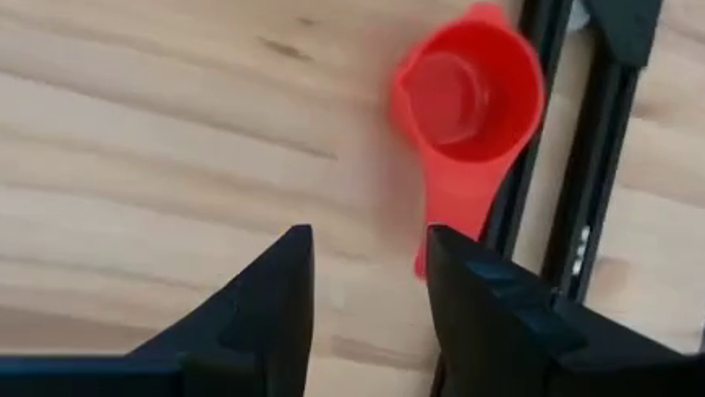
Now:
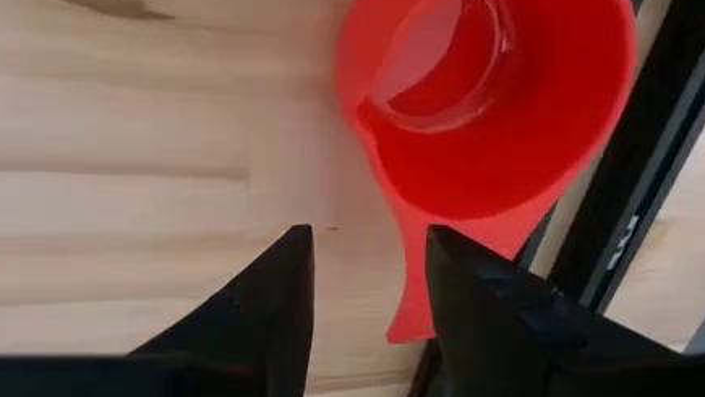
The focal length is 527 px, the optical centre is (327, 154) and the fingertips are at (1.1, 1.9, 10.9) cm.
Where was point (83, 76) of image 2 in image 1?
[263, 83]
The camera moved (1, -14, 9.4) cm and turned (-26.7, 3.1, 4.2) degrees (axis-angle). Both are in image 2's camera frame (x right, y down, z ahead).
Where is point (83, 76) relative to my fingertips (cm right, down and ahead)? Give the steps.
Same point in image 1: (263, 83)
Lens distortion: small
Corrected for the turn = (263, 83) rotated by (26.7, -3.1, -4.2) degrees = (201, -201)
Disparity in y = -201 - 76 = -277 px
Pixels from centre = -201 - 154 = -355 px
Depth = (focal length * move down - pixels from centre * move ahead) / disparity = (527 * (-14) - (-355) * 9.4) / (-277) = (-7378 - (-3337)) / (-277) = -4041 / (-277) = 14.6 cm
Right of the camera = (x - centre x) * depth / focal length = (83 - 327) * 14.6 / 527 = -6.8 cm
Down from the camera = (y - centre y) * depth / focal length = (76 - 154) * 14.6 / 527 = -2.2 cm
From the fingertips = (right, down, depth) - fingertips = (-6.8, -2.2, 14.6) - (1.1, 1.9, 10.9) = (-7.9, -4.1, 3.7) cm
Between the fingers? no
